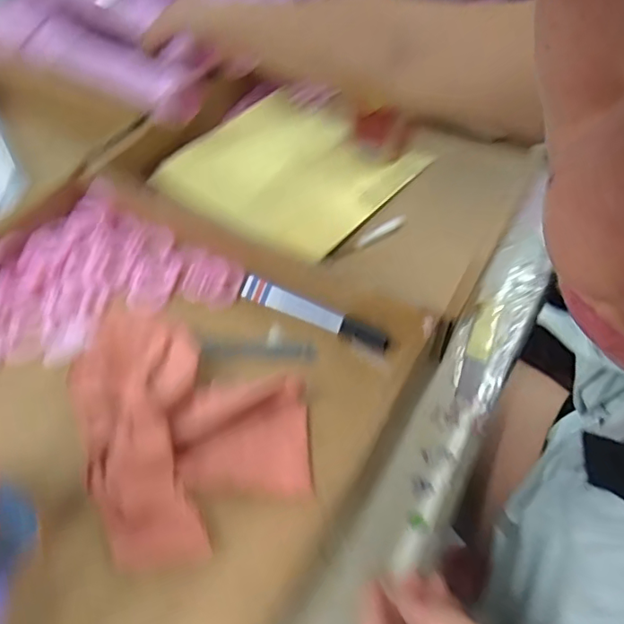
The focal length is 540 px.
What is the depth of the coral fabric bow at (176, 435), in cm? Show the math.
Opposite edges: (141, 310), (141, 568)
Real size across the line of sight ≈ 18.8 cm
Size in the image = 568 − 310 = 258 px
Depth = focal length × real size / size in the image = 540 × 18.8 / 258 = 39.3 cm
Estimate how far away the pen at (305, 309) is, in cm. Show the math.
Opposite edges: (242, 284), (390, 342)
Real size across the line of sight ≈ 13.4 cm
Size in the image = √((390 − 242)² + (342 − 284)²) = 159 px
Depth = focal length × real size / size in the image = 540 × 13.4 / 159 = 45.5 cm
